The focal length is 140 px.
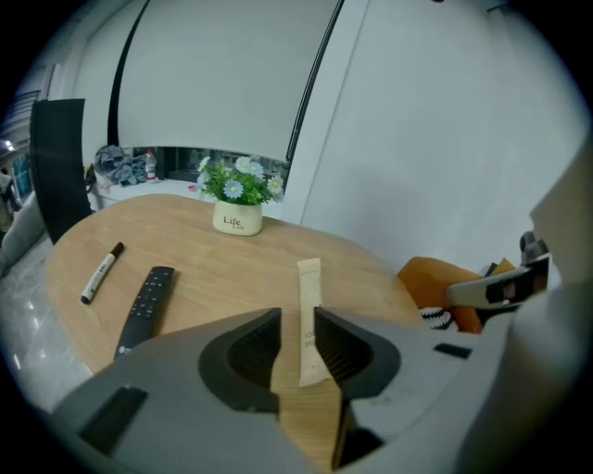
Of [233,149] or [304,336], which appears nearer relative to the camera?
[304,336]

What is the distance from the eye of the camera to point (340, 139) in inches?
17.25

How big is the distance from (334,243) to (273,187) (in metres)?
0.248

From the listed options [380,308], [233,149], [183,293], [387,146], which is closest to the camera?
[183,293]

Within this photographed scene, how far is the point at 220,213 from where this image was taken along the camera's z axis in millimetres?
295

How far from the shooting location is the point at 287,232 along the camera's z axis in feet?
1.323

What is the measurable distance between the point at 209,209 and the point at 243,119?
46.9cm

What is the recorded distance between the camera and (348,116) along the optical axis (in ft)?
1.284

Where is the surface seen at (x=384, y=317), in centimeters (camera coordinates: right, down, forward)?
(16.5, 15.3, 22.4)

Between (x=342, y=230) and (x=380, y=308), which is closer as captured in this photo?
(x=380, y=308)

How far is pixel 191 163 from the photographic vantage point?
0.898 meters

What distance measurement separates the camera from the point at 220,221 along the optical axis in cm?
30.1

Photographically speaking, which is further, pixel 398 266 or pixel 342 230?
pixel 398 266

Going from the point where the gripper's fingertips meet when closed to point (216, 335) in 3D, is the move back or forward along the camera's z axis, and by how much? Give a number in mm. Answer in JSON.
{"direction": "back", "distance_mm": 52}

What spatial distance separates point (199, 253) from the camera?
0.243 meters

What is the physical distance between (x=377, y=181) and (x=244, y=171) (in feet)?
1.630

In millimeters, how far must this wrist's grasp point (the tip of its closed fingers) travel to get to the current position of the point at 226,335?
68

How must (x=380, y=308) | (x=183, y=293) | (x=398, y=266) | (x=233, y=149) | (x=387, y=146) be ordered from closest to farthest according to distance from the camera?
(x=183, y=293)
(x=380, y=308)
(x=387, y=146)
(x=233, y=149)
(x=398, y=266)

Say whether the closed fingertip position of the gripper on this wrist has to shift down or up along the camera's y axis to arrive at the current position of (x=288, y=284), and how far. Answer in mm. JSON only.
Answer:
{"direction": "down", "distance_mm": 31}

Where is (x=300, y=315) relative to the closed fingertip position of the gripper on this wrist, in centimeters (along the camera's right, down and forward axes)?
(-0.6, 6.5, 8.8)

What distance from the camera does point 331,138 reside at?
0.440 m

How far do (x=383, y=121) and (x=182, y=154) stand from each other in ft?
4.195

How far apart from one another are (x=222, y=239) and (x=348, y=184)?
1.584 feet

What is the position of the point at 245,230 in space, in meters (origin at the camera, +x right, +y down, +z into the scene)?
(-0.129, -0.019, 0.319)

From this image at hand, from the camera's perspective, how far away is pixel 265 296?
0.209m

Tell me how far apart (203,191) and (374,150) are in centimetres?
56.9

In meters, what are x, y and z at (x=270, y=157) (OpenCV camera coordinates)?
(-0.134, -0.369, 0.584)
